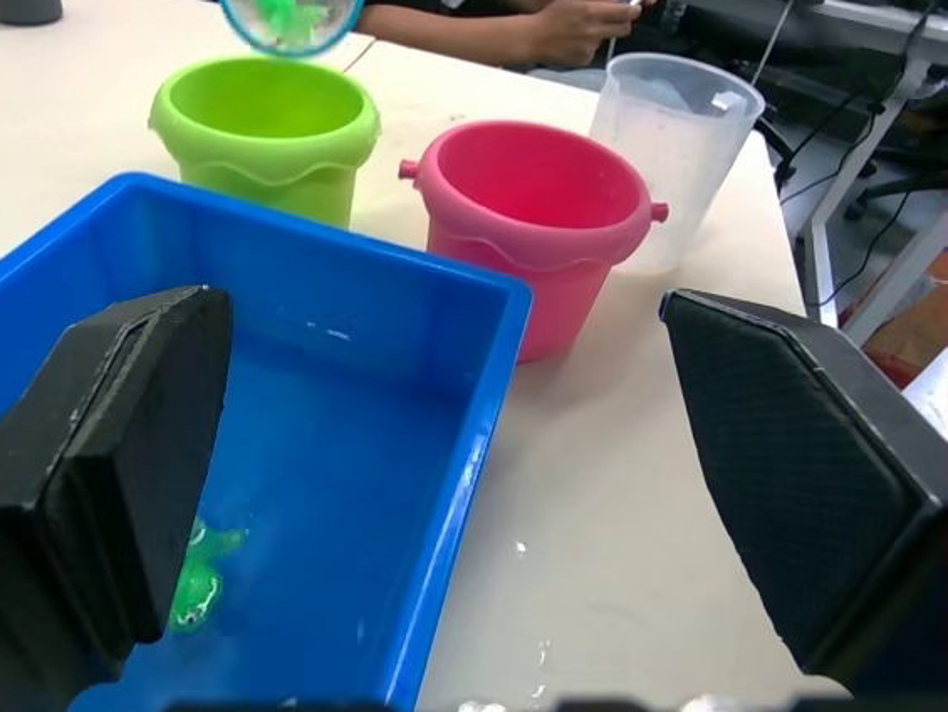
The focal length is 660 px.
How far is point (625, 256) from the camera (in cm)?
31.5
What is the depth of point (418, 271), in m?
0.272
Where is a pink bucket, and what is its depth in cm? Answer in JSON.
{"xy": [532, 202], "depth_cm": 37.4}
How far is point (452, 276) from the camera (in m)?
0.269
